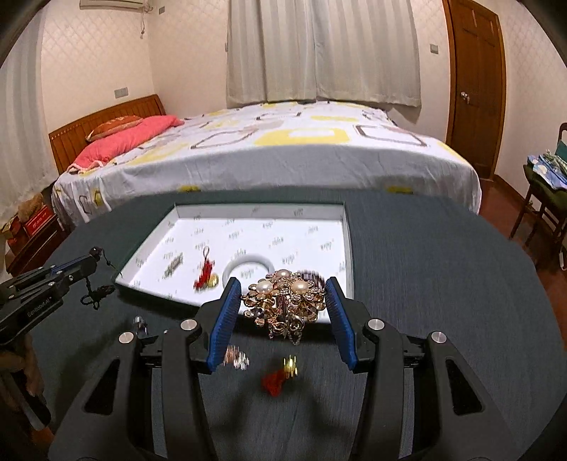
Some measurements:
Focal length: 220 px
Q: How far from the camera would you say the silver clip @ column 174, row 264 is?
A: about 0.307 metres
Q: What's the spatial distance between the spot at pixel column 285, row 152 and the silver clip @ column 174, row 264?
A: about 0.356 metres
Q: Which is the closer of the two, the spot at pixel column 285, row 152 or the gold pearl brooch @ column 285, row 301?
A: the gold pearl brooch @ column 285, row 301
Q: Find out if the spot at pixel column 253, row 156 is farther than 1 metre from the camera
(yes/no)
A: no
Q: Give me the range from the camera to the spot at pixel column 409, row 300.
A: about 0.223 metres
